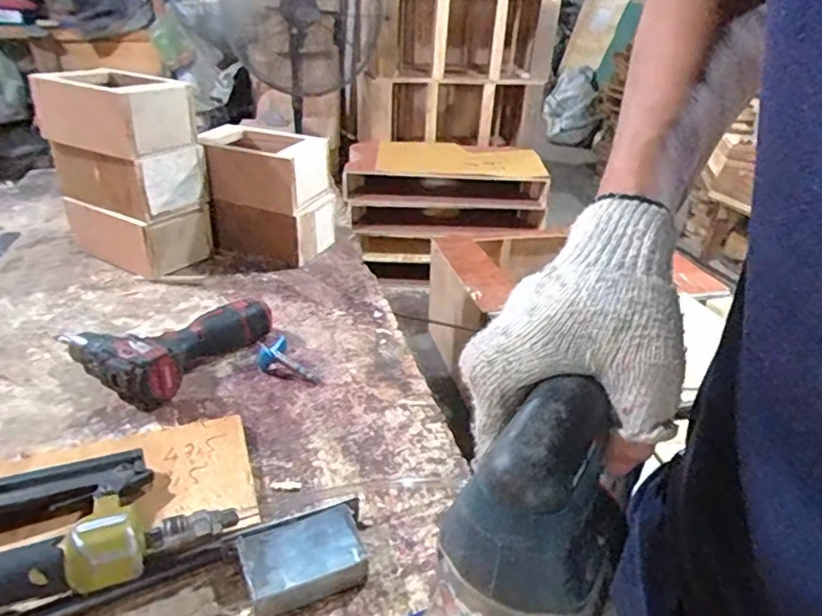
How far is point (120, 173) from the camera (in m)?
0.83
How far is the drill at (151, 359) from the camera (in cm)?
71.3
